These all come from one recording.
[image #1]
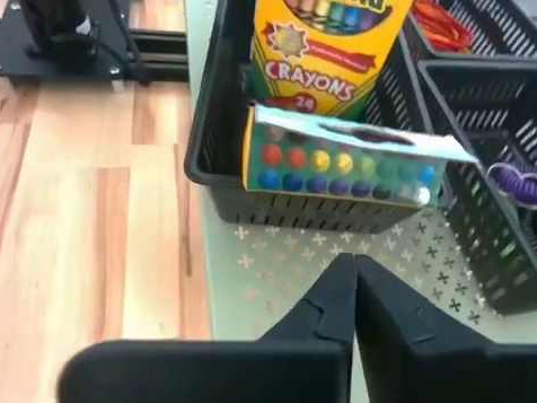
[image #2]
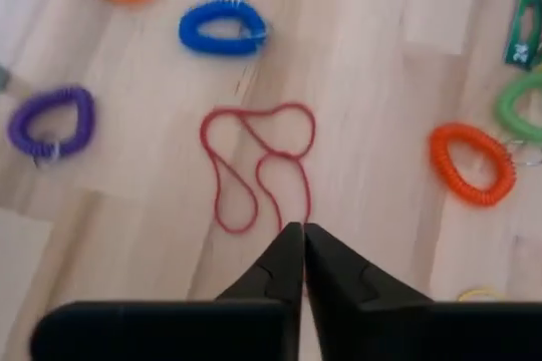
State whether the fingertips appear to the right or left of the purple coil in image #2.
right
